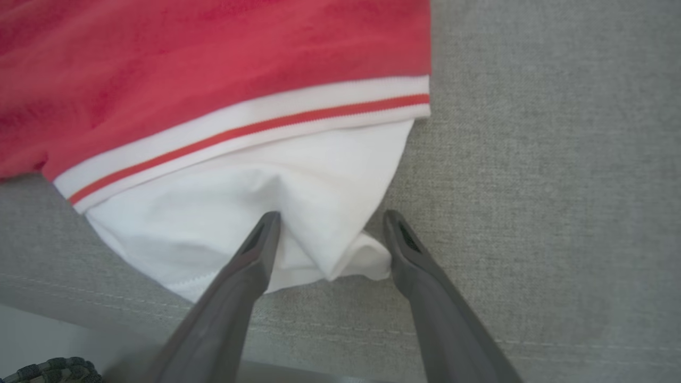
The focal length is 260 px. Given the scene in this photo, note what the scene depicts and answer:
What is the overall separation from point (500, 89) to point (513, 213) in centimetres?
5.9

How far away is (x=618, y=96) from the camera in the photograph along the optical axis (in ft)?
0.378

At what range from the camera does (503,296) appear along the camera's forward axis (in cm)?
11.9

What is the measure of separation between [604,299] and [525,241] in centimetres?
4.5

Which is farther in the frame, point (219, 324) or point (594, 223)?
point (594, 223)

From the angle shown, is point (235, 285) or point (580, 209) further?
point (580, 209)

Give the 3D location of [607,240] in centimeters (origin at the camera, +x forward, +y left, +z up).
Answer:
(11.5, -12.4, -2.3)

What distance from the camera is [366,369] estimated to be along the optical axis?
4.97 inches

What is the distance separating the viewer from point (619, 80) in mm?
115

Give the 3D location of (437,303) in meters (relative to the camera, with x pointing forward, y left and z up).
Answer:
(0.068, -0.026, -0.030)

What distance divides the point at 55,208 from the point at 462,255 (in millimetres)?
220

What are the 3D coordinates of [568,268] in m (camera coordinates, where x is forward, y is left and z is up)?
(0.116, -0.106, -0.036)

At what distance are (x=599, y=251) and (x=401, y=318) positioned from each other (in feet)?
0.316

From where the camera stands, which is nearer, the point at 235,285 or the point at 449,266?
the point at 235,285

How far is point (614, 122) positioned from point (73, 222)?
11.11 inches

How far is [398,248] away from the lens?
87mm

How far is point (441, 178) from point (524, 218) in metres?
0.042

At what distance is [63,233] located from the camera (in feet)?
0.460

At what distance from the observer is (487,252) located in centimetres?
12.0

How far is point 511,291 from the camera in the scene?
119mm

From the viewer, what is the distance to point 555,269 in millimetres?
117
